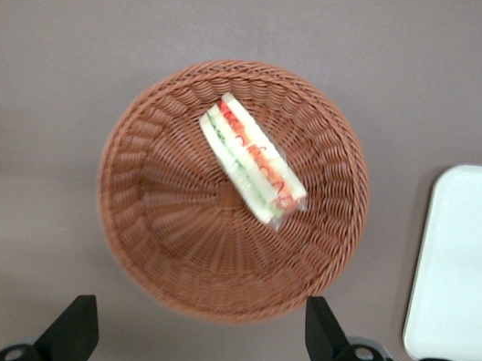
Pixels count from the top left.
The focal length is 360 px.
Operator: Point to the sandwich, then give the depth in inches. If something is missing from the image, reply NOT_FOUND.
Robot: column 251, row 160, 13 inches
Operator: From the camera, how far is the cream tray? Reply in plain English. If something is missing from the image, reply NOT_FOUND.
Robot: Relative to the camera, the cream tray sits at a depth of 18 inches.
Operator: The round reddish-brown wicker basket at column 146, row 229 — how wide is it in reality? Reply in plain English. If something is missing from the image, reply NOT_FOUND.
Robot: The true width of the round reddish-brown wicker basket at column 146, row 229 is 11 inches.
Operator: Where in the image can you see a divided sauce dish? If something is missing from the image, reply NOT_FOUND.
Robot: NOT_FOUND
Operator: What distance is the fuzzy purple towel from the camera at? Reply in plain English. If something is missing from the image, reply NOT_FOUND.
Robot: NOT_FOUND
